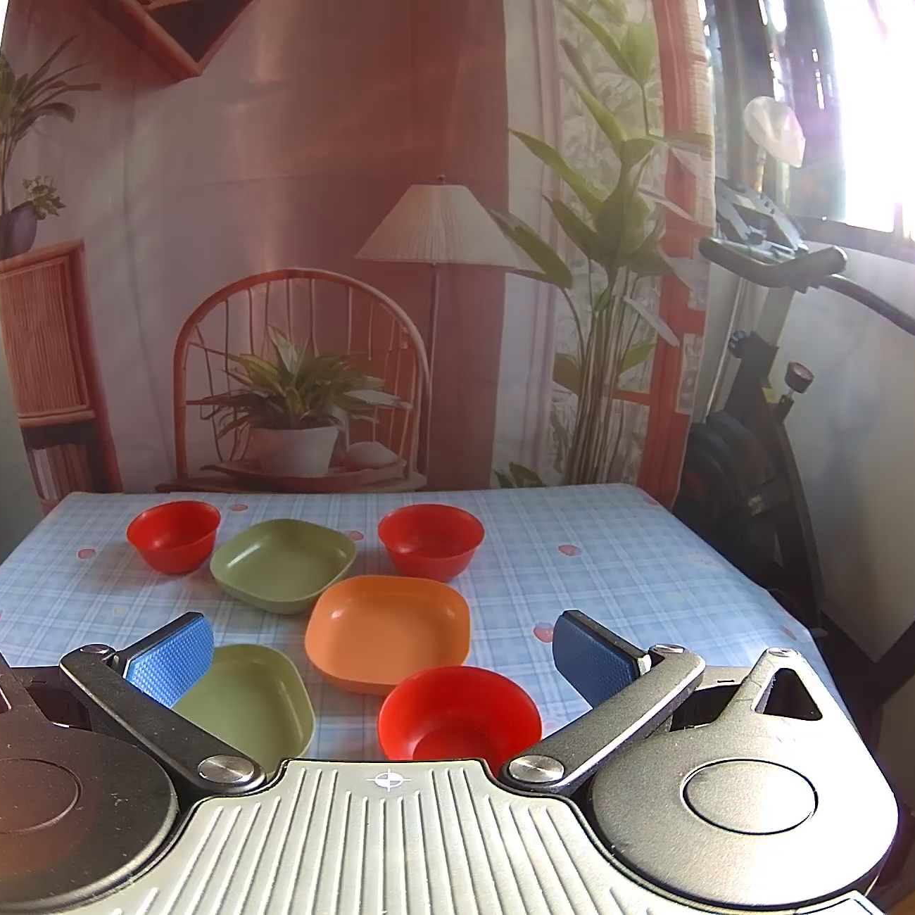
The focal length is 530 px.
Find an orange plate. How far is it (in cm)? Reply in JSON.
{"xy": [377, 630], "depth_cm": 49.2}
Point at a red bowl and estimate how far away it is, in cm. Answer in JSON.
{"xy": [424, 528], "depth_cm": 61.9}
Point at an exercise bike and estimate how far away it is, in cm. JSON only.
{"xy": [741, 497], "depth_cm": 81.7}
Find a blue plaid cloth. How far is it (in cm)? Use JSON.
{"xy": [600, 551], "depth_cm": 61.1}
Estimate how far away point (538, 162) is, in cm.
64.8
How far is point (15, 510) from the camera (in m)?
1.283
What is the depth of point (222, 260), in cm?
69.9
